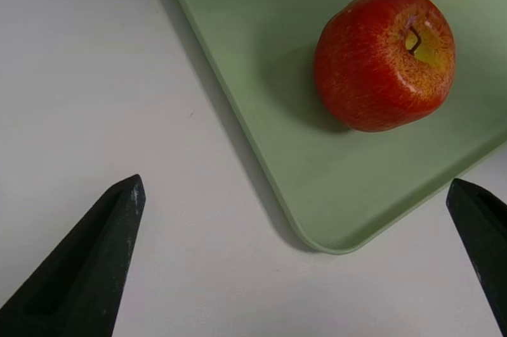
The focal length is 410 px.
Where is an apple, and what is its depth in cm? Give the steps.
Position in the image: (386, 44)
Edge pixels: (315, 83), (452, 35)
Span in the image = sqrt((452 - 315)^2 + (83 - 35)^2) = 145 px
Real span: about 8.0 cm
Depth = focal length * real span / span in the image = 410 * 8.0 / 145 = 22.6 cm
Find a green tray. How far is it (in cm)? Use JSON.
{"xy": [352, 177], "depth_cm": 27.4}
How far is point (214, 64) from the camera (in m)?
0.23
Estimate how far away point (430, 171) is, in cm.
30.2
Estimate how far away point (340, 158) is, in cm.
27.1
